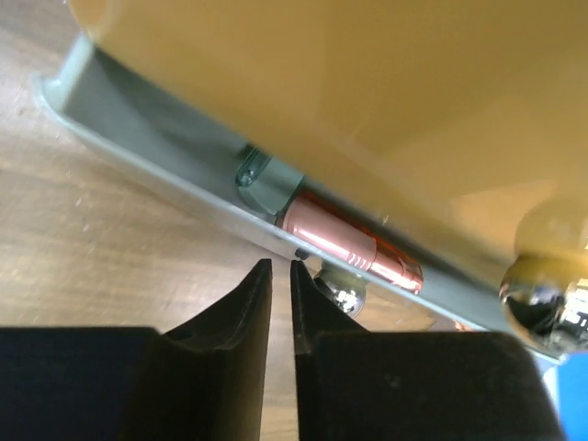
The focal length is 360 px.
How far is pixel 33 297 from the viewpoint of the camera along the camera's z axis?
0.556ft

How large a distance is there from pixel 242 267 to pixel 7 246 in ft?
0.369

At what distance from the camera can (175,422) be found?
0.151 feet

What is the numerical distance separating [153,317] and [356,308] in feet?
0.373

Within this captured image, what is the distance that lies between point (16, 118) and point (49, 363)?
0.169 meters

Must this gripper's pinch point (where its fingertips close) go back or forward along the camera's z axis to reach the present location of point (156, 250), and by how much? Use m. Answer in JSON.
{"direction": "forward", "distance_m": 0.040}

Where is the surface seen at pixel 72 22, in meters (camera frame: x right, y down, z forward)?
(-0.100, -0.090, 0.158)

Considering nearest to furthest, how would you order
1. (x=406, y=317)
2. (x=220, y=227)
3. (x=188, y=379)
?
(x=188, y=379) < (x=220, y=227) < (x=406, y=317)

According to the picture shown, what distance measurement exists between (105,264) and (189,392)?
0.154 meters

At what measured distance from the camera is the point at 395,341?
3.4 centimetres

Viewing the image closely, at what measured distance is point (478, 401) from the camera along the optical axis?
30 mm

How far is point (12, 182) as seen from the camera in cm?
15.9

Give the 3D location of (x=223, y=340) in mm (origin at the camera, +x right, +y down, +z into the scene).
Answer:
(-14, 23, 71)

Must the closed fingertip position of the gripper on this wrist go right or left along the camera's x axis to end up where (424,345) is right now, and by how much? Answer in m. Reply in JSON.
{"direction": "right", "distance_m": 0.018}

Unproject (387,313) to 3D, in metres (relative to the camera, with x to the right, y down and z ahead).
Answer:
(0.067, 0.066, 0.266)

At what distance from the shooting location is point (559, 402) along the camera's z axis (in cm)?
36.5

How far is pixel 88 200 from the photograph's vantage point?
17.3cm

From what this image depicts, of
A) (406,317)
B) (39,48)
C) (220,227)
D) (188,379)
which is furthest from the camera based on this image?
(406,317)

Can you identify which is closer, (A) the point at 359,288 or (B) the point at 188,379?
(B) the point at 188,379

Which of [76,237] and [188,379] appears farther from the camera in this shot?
[76,237]

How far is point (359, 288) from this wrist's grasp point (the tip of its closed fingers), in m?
0.079

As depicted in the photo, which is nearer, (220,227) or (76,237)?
(76,237)

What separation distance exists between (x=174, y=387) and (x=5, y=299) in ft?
0.556

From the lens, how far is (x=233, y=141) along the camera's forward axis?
0.634 ft

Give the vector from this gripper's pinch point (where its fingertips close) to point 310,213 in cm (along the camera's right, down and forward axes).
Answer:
(1.4, -2.5, 4.1)

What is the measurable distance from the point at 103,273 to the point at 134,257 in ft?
0.054

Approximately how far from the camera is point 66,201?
0.169 metres
